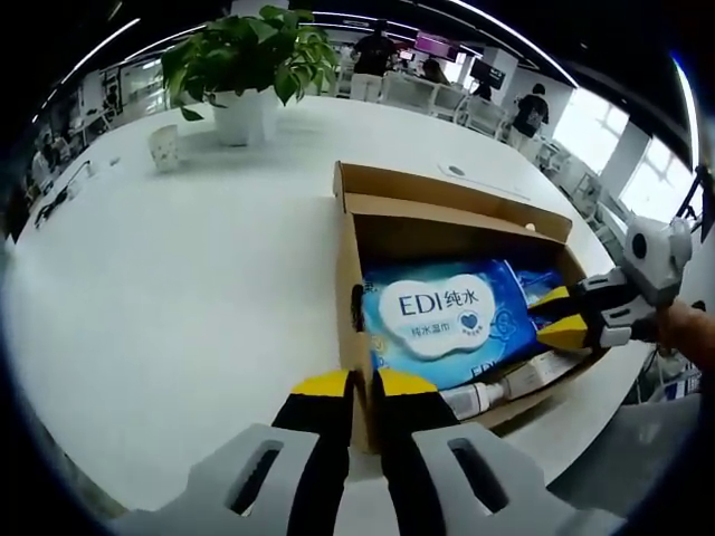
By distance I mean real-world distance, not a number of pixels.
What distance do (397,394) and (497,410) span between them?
0.437 feet

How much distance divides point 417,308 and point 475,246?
3.38 inches

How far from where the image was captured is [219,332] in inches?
6.98

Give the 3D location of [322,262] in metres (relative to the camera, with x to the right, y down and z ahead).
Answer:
(-0.046, -0.003, 0.249)

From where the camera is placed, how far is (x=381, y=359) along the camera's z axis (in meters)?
0.166

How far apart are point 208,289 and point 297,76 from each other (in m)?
0.360

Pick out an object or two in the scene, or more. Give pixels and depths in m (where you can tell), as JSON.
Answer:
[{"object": "potted plant", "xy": [251, 67]}, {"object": "small white cup", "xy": [165, 147]}, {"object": "big white table", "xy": [168, 302], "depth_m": 0.178}, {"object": "shoe box", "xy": [458, 223], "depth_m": 0.190}]

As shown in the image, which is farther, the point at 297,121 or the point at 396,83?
the point at 396,83

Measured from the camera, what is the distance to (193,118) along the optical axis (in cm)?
34.0

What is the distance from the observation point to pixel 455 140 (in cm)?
68.5

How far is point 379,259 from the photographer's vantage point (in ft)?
0.682

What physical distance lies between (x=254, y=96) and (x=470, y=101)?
326.5cm

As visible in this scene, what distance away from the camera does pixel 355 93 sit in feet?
7.191

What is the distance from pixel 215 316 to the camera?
0.607 feet

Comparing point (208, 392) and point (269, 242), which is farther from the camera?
point (269, 242)

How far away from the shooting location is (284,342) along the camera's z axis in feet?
0.617

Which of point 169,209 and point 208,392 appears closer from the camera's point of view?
point 208,392

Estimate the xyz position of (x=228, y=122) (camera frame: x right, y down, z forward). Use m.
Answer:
(-0.268, -0.281, 0.341)
